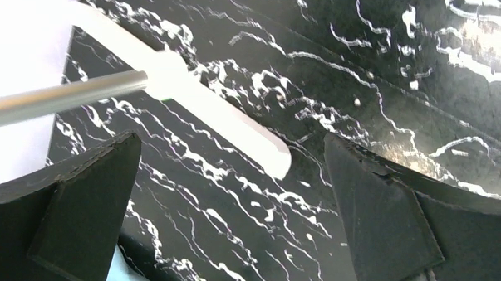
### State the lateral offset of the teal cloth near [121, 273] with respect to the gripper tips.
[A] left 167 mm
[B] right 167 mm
[A]

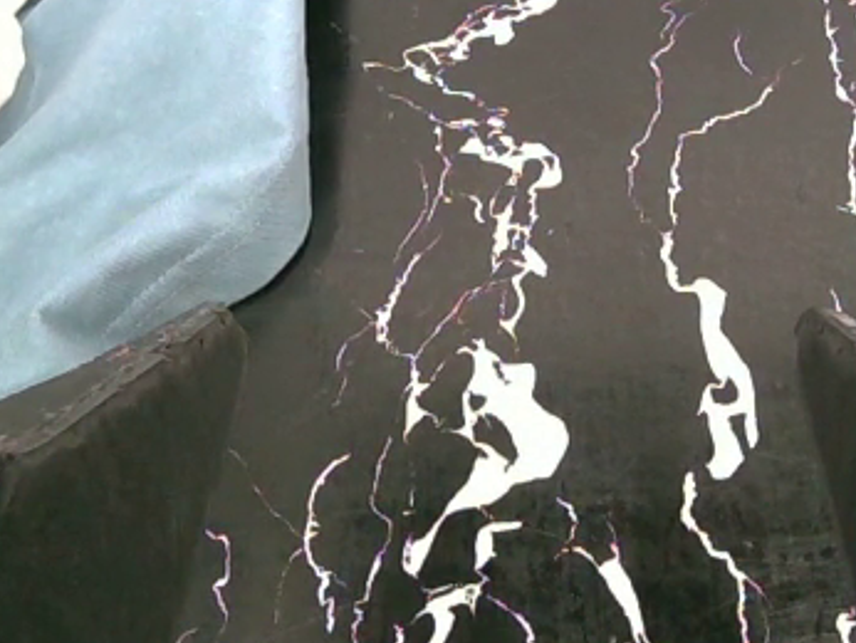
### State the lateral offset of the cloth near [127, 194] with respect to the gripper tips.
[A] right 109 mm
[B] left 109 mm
[B]

